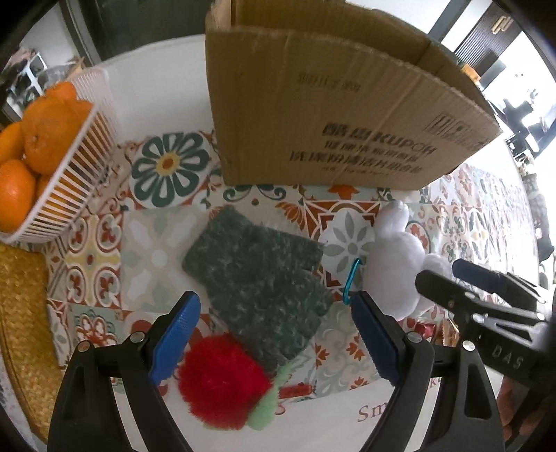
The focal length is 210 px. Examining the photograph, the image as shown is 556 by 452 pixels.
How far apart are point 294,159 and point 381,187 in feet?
0.424

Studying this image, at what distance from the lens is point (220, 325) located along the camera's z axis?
0.172 m

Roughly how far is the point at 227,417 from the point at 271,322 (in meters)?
0.081

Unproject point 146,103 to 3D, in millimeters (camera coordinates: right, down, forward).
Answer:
(-180, -185, 214)

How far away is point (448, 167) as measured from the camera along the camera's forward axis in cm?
15.6

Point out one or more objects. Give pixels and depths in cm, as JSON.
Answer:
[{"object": "cardboard box", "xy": [330, 115], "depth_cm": 10.6}, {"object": "green knitted mitten", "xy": [261, 278], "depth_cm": 15.8}]

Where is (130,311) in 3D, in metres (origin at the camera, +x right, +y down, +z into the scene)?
(-0.141, 0.072, 0.163)

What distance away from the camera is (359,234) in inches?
8.17

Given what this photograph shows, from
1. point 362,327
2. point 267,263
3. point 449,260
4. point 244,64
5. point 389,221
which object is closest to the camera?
point 244,64

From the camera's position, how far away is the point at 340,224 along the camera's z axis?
0.206 metres

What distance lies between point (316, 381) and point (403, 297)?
0.373 ft

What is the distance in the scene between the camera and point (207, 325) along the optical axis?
171 mm

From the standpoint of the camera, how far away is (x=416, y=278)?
0.129 meters

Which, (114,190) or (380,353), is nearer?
(380,353)

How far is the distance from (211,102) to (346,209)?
0.537 ft

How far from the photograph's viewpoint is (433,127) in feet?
0.342

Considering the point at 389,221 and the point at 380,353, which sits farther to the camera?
the point at 389,221

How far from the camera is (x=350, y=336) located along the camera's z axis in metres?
0.184
